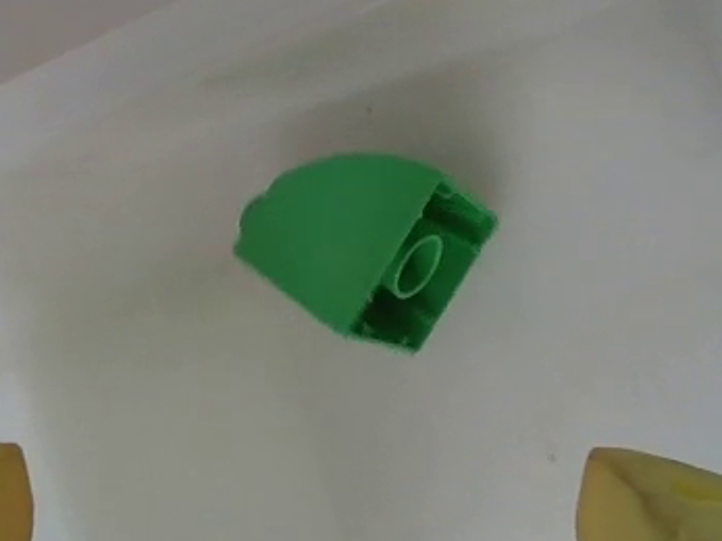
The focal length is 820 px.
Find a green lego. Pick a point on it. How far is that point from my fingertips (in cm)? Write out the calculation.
Where the fingertips would meet: pixel (305, 486), depth ~ 9.4 cm
Green lego: pixel (369, 236), depth ~ 13.7 cm
Forward = object depth - fingertip depth = 13.7 - 9.4 = 4.3 cm
Right of the fingertips ~ 1.1 cm
Down from the fingertips ~ -2.7 cm
Distance = sqrt(forward**2 + right**2 + down**2) = sqrt(4.3**2 + 1.1**2 + (-2.7)**2) = 5.2 cm
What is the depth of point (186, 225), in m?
0.16
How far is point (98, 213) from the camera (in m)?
0.13
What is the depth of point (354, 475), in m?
0.18
